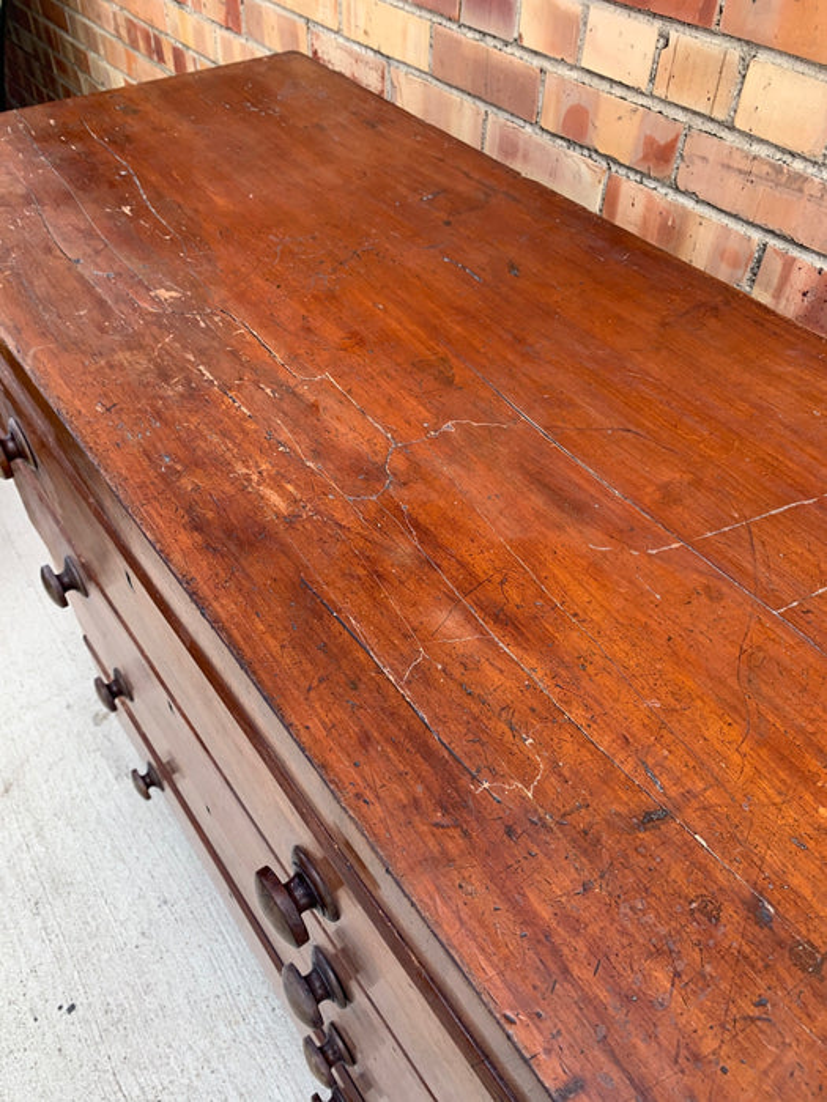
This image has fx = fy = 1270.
> Quick one: depth of the weathered brick @ (679, 229)?
4 ft
